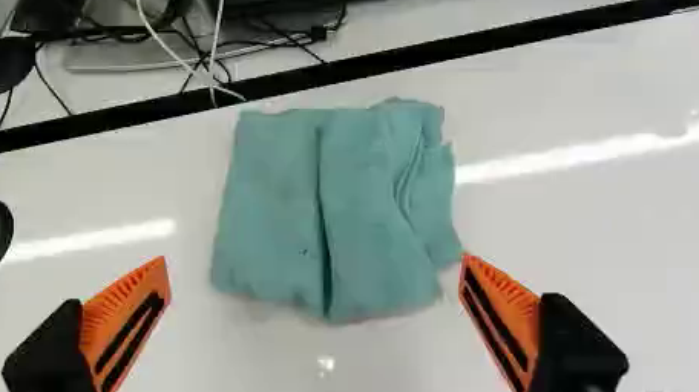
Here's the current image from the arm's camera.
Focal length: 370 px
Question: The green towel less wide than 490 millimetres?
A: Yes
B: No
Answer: A

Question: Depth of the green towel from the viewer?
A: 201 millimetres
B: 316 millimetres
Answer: B

